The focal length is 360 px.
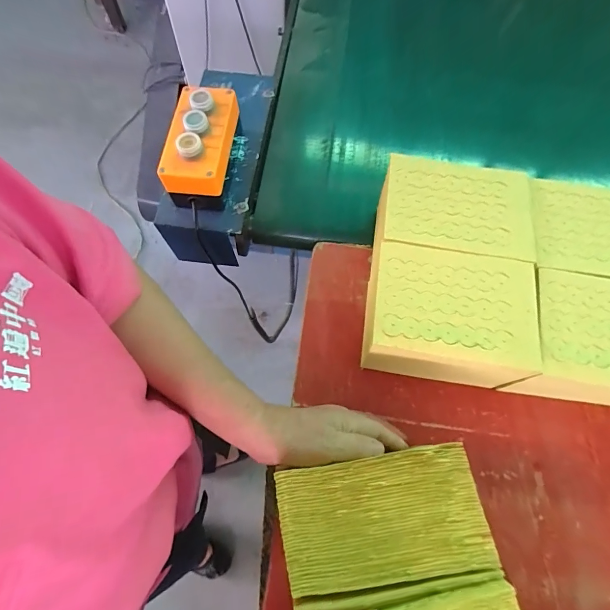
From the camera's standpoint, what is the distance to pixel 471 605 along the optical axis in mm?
256

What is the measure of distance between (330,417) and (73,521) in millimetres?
203

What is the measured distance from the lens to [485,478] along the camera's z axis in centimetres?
39.7

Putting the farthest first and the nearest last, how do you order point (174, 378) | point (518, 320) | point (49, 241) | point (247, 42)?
1. point (247, 42)
2. point (518, 320)
3. point (174, 378)
4. point (49, 241)

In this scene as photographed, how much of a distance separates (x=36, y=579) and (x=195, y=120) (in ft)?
1.466

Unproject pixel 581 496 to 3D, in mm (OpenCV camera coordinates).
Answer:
(308, 214, 397)

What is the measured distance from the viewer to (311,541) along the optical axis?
27.0 cm

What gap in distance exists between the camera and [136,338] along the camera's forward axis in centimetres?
30.7

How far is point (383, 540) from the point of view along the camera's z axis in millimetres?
272

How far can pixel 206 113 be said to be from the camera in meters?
0.450

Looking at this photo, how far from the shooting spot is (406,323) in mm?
351

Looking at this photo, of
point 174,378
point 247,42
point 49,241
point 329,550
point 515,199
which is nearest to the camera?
point 49,241

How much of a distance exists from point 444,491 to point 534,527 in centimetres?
18.4

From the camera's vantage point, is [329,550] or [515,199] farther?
[515,199]

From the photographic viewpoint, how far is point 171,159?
1.407ft

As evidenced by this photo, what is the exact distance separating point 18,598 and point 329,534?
0.628ft

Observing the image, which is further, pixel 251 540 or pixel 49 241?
pixel 251 540

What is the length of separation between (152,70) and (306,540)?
4.137 ft

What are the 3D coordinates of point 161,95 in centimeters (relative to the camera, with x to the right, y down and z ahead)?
(-45.0, -65.8, 111.9)

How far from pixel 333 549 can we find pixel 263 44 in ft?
4.360

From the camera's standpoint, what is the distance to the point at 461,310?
1.171 ft

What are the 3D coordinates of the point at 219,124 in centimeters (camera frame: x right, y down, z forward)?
(-10.8, -22.6, 44.7)
